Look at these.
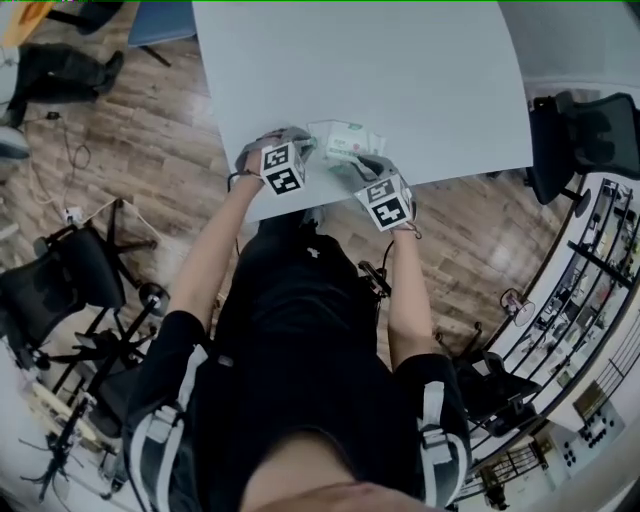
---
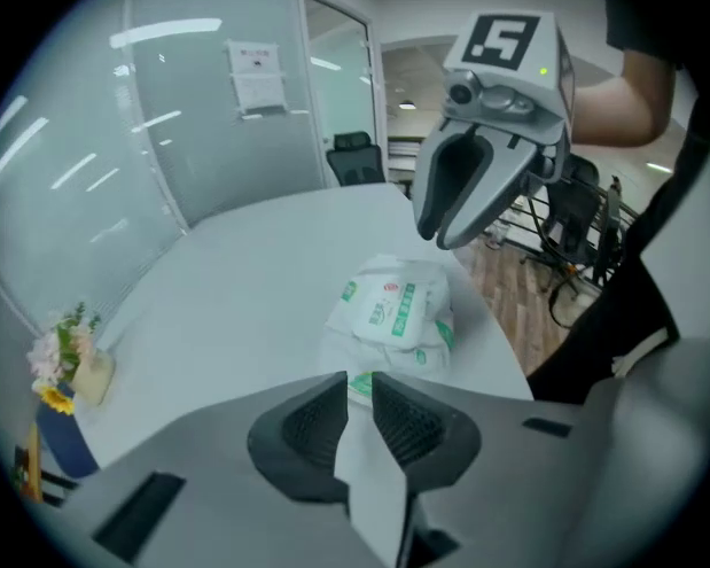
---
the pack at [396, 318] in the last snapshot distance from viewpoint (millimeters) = 166
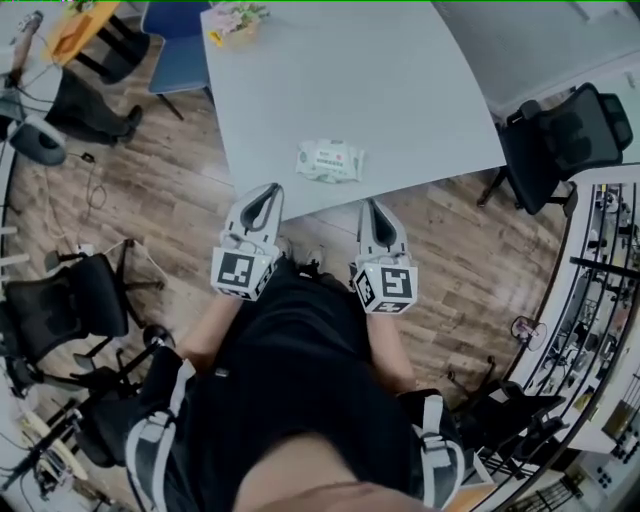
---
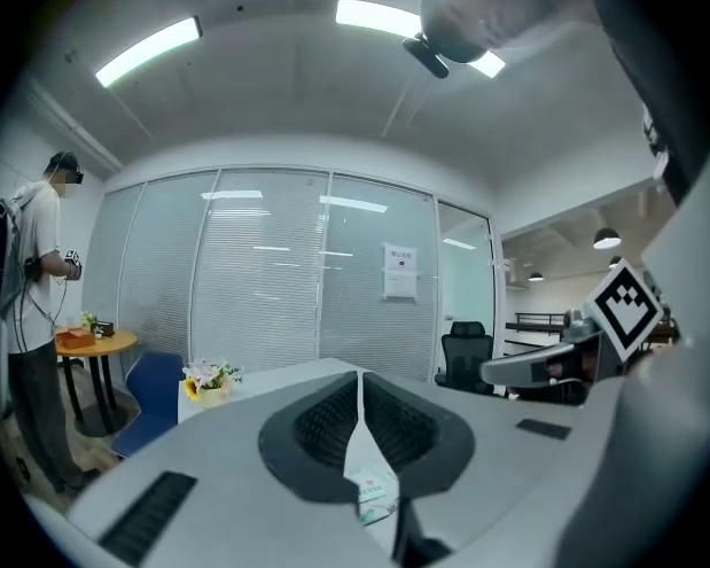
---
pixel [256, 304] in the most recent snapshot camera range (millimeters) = 1306
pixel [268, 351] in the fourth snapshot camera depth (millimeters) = 1285
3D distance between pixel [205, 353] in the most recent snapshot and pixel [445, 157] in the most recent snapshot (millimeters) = 3484
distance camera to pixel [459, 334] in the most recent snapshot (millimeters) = 1626
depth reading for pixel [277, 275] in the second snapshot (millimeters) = 313
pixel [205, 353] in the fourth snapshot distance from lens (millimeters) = 1170
